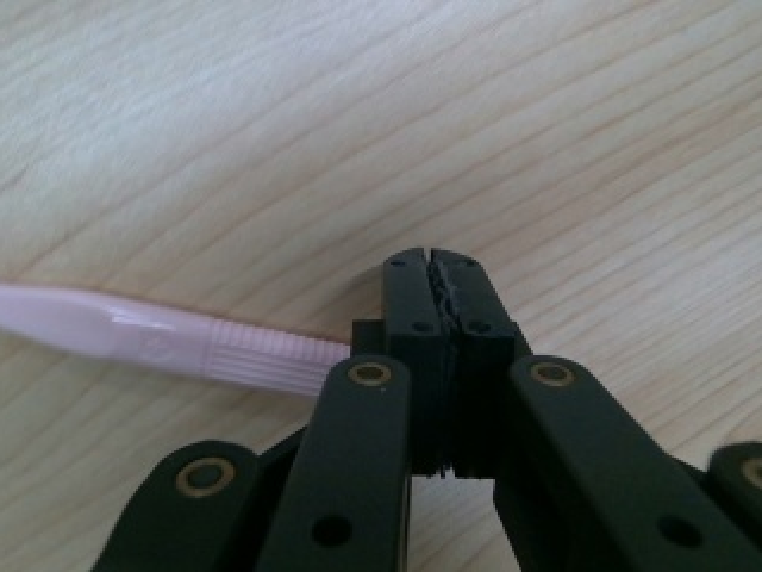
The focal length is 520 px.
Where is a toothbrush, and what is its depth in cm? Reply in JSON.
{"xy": [94, 325], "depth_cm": 10.1}
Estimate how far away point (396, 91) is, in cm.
10.3
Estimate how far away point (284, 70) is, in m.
0.10
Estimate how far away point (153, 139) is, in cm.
9.7
